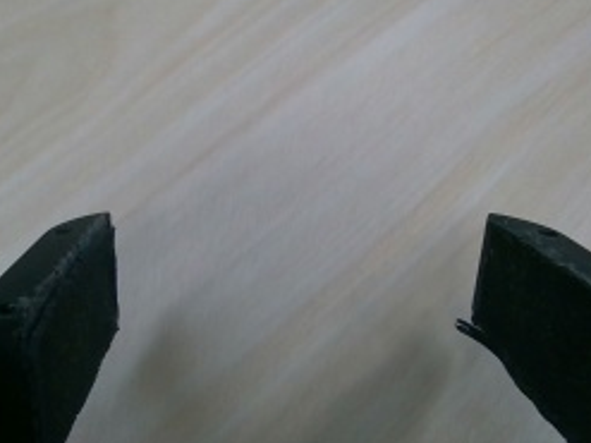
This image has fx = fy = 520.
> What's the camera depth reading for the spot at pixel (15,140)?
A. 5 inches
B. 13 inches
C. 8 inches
A
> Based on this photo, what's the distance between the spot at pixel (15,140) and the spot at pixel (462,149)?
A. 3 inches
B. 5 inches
B
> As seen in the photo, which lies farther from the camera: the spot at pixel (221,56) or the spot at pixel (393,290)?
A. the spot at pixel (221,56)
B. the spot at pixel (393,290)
A
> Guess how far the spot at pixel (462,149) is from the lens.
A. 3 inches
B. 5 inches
B
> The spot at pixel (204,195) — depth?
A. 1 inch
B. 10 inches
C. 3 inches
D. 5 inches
D
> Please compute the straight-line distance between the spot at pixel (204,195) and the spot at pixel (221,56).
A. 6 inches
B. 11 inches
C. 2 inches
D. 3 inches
C
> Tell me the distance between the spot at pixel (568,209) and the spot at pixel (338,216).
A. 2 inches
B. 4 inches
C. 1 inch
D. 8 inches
A
